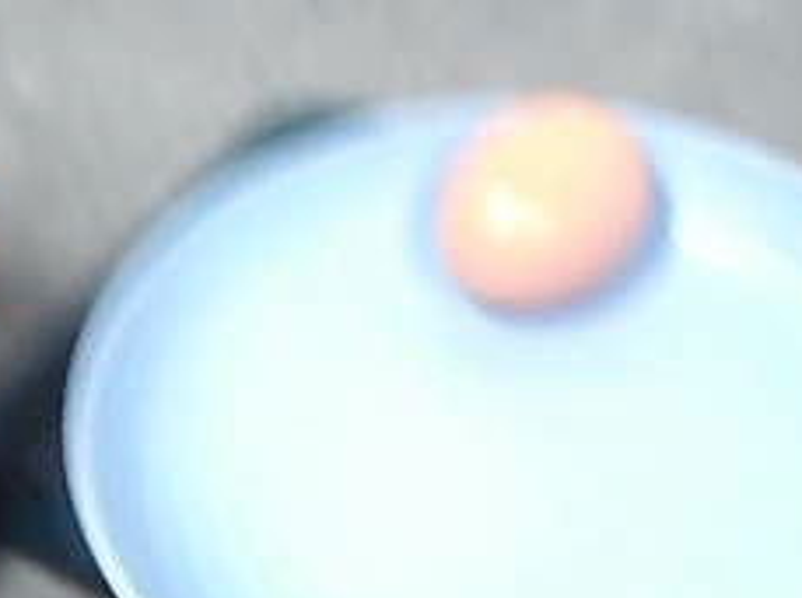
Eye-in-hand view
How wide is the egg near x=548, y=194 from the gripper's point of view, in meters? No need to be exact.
about 0.05 metres
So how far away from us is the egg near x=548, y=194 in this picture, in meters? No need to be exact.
about 0.36 metres
